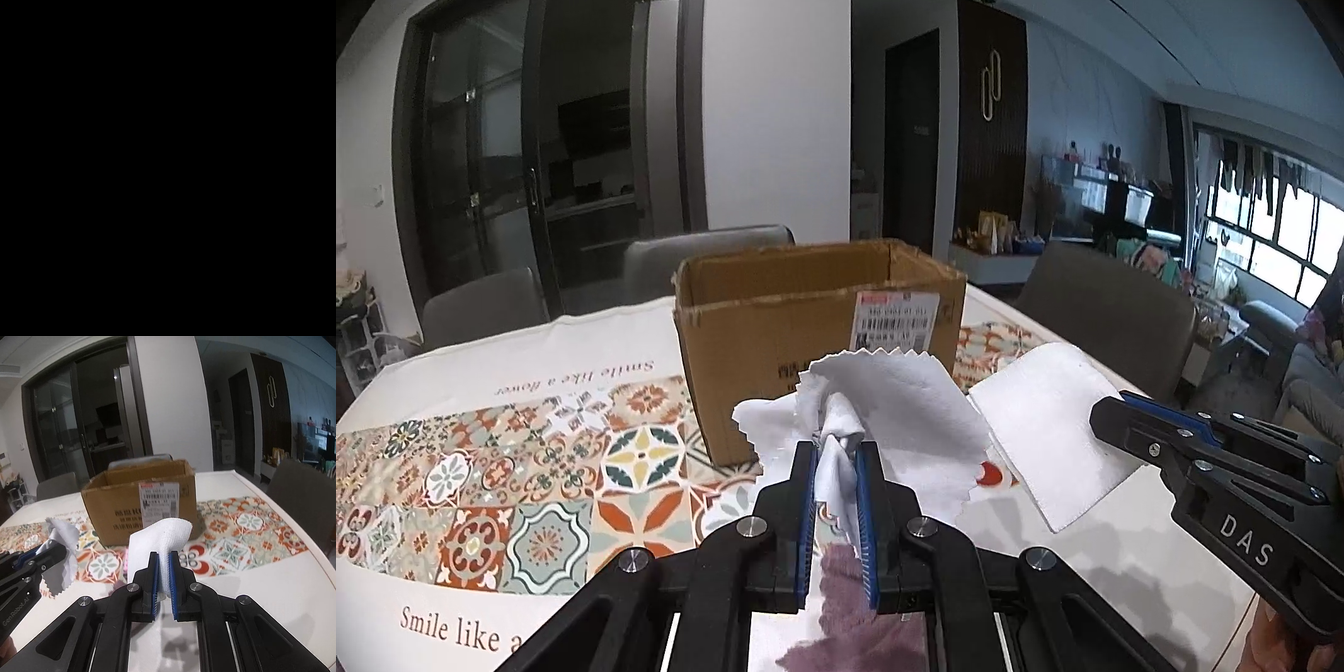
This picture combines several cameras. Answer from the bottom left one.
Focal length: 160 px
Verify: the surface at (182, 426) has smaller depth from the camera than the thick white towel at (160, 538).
no
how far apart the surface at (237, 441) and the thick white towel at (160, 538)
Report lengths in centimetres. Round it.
361 cm
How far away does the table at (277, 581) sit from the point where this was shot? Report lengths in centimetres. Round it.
21 cm
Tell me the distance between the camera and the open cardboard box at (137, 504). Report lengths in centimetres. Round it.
30 cm
